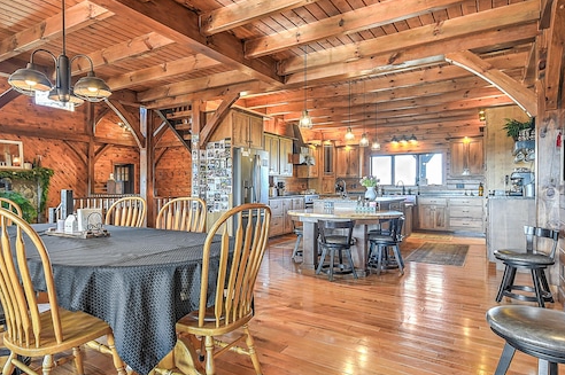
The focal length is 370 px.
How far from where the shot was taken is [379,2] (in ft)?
11.1

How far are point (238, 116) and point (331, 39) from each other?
2.72 m

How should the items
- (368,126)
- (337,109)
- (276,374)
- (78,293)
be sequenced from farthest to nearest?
(368,126), (337,109), (276,374), (78,293)

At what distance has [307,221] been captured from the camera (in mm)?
4810

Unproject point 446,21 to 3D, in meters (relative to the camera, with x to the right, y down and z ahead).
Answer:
(1.61, -1.65, 3.79)

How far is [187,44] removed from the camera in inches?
139

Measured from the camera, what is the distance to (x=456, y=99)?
6.68 m

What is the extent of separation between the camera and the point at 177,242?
2214mm

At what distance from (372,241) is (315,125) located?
5356mm

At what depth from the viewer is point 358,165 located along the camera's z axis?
10363 mm

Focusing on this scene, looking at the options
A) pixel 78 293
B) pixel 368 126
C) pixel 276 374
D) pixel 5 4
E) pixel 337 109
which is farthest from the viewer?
pixel 368 126

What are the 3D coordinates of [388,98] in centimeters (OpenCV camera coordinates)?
(187, -160, 674)

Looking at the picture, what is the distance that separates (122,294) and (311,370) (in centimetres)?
125

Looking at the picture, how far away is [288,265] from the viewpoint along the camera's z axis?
4984 millimetres

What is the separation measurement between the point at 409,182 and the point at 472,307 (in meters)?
6.86

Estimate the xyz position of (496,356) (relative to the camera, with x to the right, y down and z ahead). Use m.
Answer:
(1.35, 1.08, 2.46)

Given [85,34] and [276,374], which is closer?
[276,374]

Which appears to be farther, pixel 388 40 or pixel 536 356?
pixel 388 40

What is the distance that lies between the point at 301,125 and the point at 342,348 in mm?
3298

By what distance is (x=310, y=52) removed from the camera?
4.67 meters

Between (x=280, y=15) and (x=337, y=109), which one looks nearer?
(x=280, y=15)

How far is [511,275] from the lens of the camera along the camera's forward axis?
11.4 ft

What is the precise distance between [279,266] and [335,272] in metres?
0.75
